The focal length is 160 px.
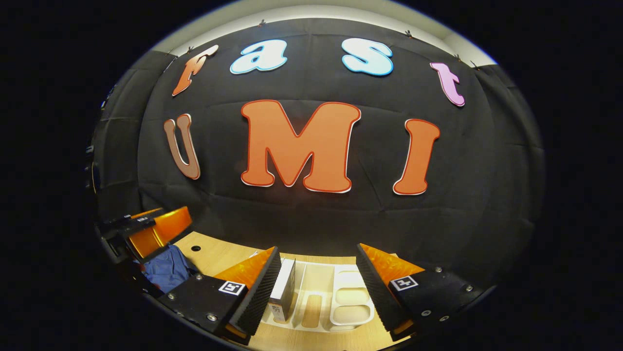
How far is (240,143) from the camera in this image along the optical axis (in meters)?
0.431

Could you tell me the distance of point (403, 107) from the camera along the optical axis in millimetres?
376

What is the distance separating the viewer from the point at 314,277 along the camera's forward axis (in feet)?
1.220

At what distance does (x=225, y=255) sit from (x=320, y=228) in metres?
0.452

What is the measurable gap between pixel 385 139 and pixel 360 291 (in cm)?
47.6

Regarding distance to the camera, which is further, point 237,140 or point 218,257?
point 218,257

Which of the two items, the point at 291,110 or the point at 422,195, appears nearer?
the point at 291,110

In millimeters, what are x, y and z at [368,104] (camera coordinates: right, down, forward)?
(162, -248, 381)

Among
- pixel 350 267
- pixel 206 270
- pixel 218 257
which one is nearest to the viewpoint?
pixel 350 267

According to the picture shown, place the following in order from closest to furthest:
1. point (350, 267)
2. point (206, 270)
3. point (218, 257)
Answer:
point (350, 267), point (206, 270), point (218, 257)

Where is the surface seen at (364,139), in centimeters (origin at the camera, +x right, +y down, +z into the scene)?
(14.8, -13.2, 41.2)

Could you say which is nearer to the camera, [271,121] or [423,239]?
[271,121]

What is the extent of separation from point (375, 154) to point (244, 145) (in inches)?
15.49

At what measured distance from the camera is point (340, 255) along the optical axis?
609 millimetres

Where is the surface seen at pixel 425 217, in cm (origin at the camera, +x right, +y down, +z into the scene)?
(47.0, 17.3, 50.6)

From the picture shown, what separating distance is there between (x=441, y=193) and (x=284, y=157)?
0.617 meters

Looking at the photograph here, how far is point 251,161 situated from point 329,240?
436 mm

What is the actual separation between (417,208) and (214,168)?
75.9cm

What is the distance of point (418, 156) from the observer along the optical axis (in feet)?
1.380

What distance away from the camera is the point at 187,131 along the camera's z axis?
0.344 m

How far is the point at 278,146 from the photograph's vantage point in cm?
42.3

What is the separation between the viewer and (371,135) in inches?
16.05

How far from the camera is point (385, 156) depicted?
1.405 ft
